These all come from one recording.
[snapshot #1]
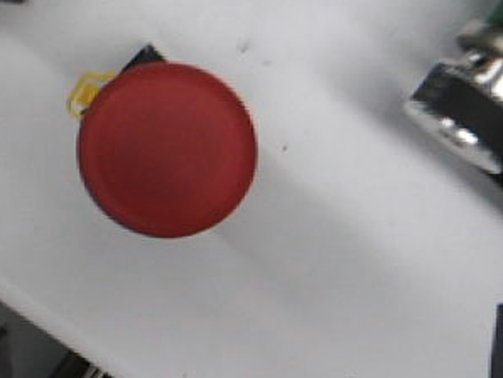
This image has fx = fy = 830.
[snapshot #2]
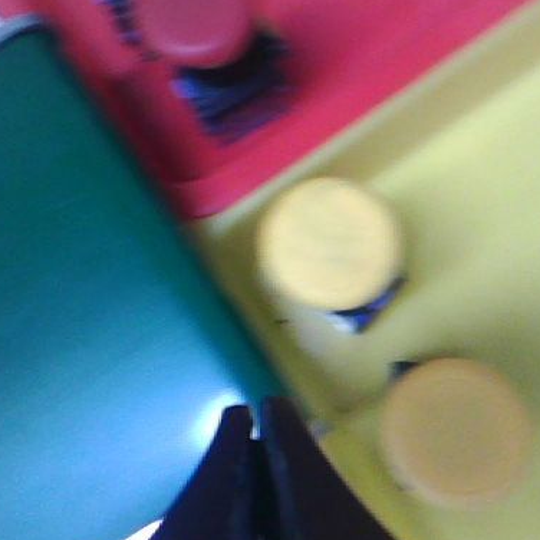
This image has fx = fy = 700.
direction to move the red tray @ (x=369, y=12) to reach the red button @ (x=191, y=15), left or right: left
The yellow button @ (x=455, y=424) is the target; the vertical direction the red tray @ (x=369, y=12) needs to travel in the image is down.
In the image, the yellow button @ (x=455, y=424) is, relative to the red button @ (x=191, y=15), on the right.
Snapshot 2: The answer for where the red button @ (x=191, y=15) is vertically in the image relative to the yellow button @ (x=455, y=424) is up.
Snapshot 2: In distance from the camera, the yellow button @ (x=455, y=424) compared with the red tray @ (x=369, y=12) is closer.
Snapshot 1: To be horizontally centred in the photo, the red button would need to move right.
